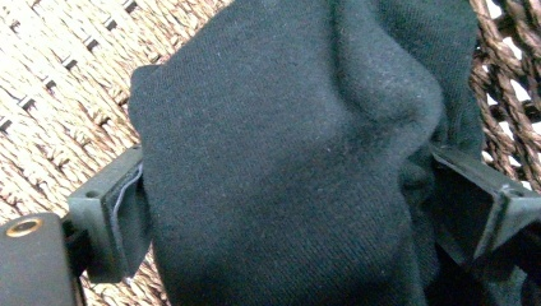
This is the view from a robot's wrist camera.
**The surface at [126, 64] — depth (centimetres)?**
It's 11.5 cm away.

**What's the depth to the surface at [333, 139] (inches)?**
Close to 2.8 in.

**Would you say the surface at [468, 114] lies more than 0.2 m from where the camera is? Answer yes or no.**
no

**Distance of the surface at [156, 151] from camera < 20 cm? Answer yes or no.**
yes

